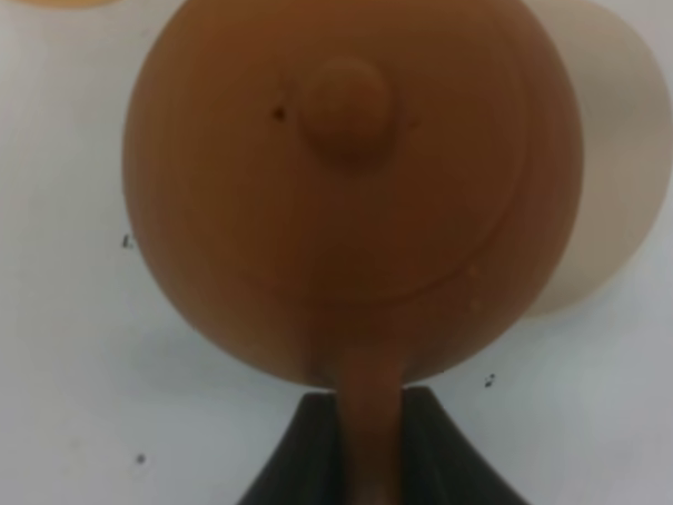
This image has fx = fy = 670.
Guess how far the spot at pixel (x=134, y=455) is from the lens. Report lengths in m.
0.230 m or so.
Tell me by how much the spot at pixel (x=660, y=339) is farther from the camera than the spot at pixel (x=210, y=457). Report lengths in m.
Depth difference is 0.043 m.
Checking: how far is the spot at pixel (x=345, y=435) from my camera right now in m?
About 0.101 m from the camera.
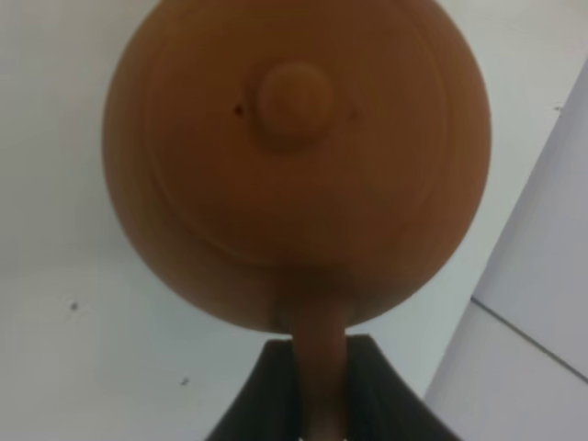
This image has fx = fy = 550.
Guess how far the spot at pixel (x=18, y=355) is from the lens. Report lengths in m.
0.246 m or so.
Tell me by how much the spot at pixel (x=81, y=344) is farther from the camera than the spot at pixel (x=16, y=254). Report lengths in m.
Depth difference is 0.039 m.
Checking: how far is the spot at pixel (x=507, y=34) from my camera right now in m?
About 0.346 m from the camera.
